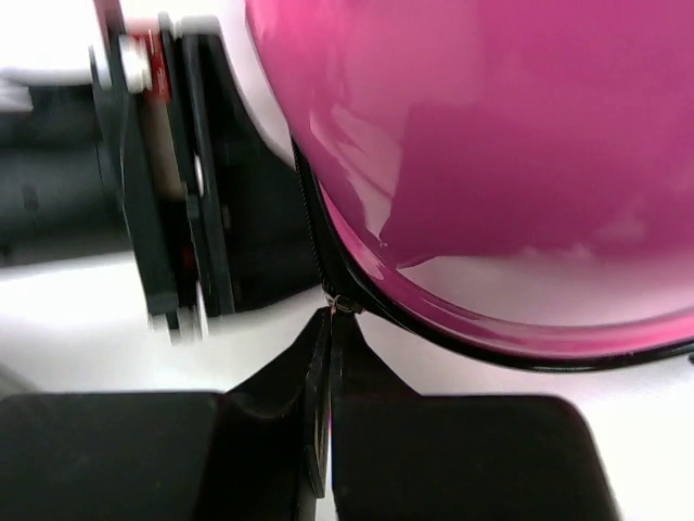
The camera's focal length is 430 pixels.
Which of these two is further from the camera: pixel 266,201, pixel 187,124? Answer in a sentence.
Given pixel 266,201 and pixel 187,124, the farther one from the lens is pixel 266,201.
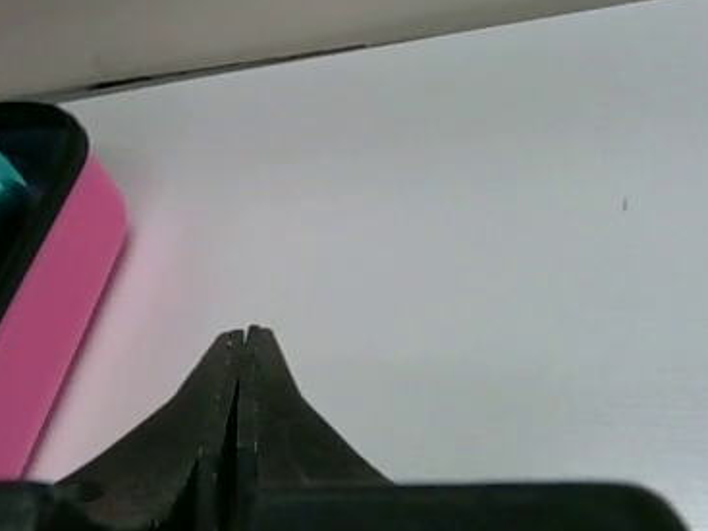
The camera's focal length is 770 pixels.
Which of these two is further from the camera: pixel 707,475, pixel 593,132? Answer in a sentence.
Given pixel 707,475 and pixel 593,132, the farther one from the lens is pixel 593,132.
